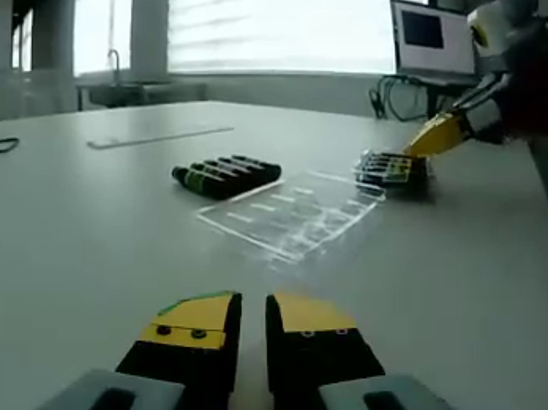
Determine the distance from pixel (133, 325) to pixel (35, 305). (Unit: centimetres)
They're about 6 centimetres apart.
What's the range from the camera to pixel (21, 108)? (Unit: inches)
That's 41 inches.
